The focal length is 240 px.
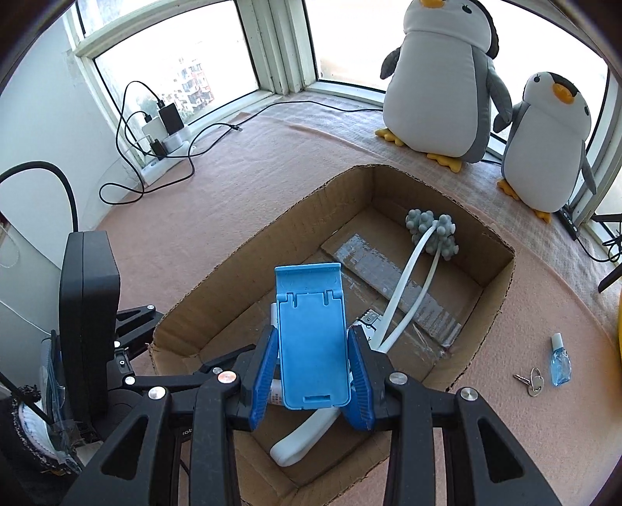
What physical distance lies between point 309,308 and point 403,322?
95mm

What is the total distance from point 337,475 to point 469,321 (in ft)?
0.522

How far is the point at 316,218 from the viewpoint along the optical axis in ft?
0.711

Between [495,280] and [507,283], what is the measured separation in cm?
4.0

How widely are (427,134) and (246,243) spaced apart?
0.971 ft

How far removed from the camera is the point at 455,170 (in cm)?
28.4

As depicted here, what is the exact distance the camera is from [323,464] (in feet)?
0.465

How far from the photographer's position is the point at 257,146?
1.242ft

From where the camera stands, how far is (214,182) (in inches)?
13.48

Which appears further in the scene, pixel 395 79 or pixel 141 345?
pixel 395 79

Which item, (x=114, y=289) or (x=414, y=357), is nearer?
(x=114, y=289)

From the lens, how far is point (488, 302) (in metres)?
0.153

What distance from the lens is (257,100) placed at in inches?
19.73

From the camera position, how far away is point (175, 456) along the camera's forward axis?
0.051 m

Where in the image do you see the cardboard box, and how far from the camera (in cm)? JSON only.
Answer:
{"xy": [502, 280], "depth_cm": 14.7}

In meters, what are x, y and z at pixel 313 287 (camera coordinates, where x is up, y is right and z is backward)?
(-0.009, 0.000, -0.130)

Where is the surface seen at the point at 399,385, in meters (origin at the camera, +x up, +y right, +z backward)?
(-0.039, 0.030, -0.072)

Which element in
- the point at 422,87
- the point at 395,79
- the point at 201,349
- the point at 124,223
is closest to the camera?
the point at 201,349

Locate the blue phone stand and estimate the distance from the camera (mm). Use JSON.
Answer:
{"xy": [313, 335], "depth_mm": 121}
